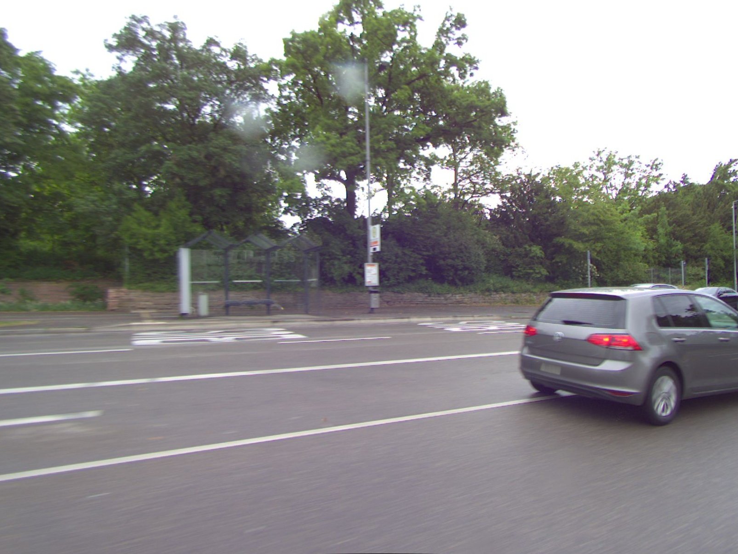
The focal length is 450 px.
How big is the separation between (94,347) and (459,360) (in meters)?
7.90

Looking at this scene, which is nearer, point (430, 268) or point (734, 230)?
point (430, 268)

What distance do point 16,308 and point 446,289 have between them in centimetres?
1973

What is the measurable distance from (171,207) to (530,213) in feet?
72.9

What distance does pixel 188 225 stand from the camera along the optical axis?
65.6 feet

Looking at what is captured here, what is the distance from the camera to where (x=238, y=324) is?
13.7 meters

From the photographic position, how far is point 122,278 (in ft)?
64.7

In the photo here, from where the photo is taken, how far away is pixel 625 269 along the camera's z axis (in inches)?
1259

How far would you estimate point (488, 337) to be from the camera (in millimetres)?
4615

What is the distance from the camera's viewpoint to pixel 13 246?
72.0ft

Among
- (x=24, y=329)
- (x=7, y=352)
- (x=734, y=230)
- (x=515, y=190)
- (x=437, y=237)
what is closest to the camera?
(x=7, y=352)

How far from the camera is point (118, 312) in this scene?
1696 centimetres

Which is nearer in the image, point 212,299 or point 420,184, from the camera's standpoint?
point 212,299

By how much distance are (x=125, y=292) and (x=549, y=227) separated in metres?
25.0

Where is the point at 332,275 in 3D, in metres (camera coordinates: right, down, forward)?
(-1.93, -0.07, 24.29)

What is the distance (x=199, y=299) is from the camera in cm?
1634

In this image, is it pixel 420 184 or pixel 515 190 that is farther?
pixel 515 190

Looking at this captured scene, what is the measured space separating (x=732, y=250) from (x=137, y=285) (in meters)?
43.5

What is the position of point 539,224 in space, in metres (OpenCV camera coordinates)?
(11.48, -3.39, 30.16)

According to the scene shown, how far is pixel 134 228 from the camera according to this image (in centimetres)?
1895

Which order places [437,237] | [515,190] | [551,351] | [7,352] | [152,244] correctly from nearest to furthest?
[551,351] → [7,352] → [152,244] → [437,237] → [515,190]

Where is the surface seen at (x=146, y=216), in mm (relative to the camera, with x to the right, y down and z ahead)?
(-9306, -2441, 19445)

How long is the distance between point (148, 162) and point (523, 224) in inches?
902
